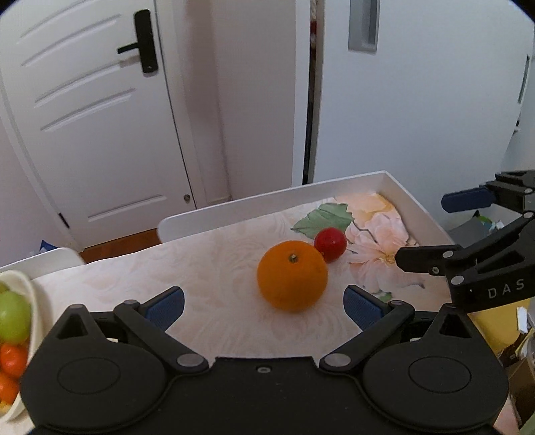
Operator: Which way does the white cabinet near (418, 100) travel if it's shoved inward, toward the photo's middle, right or left?
1: right 2: left
Robot: 2
Operator: If x were measured rightward from the left edge, which of the white cabinet near (418, 100) and the image centre would have the higher x, the centre or the object?
1: the object 2: the centre
Robot: 1
